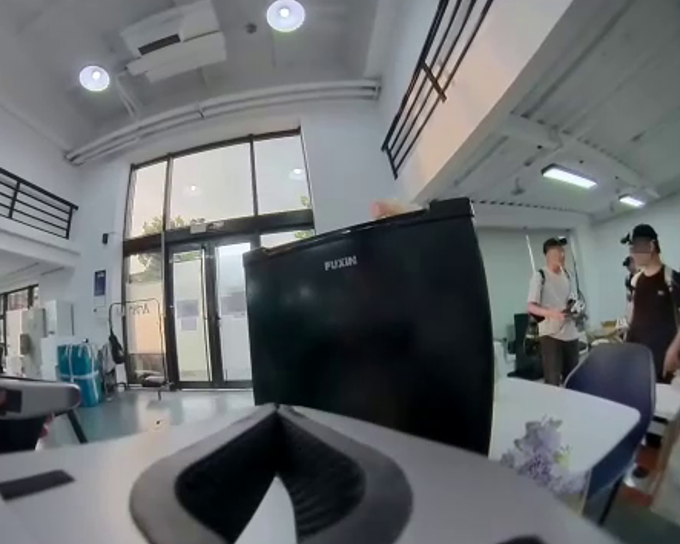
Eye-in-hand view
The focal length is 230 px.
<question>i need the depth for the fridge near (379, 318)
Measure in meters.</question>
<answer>roughly 0.329 meters</answer>
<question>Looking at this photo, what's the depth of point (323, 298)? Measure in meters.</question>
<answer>roughly 0.361 meters</answer>
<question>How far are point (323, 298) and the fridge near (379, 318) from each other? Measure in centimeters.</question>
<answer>roughly 9.2 centimeters</answer>
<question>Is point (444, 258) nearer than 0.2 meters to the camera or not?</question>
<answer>no</answer>
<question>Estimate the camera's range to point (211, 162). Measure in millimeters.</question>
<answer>roughly 3734 millimeters</answer>
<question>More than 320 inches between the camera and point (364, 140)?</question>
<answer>no</answer>
